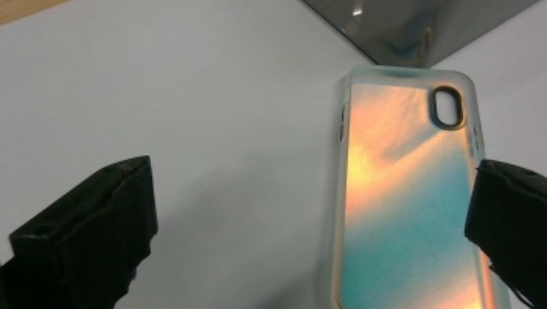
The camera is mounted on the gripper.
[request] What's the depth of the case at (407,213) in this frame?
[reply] 16.7 centimeters
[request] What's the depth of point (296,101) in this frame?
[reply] 20.5 centimeters
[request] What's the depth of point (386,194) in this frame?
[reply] 17.3 centimeters
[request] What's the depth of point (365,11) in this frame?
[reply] 19.9 centimeters
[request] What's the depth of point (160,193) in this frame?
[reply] 17.8 centimeters
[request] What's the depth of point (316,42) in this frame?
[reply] 22.9 centimeters
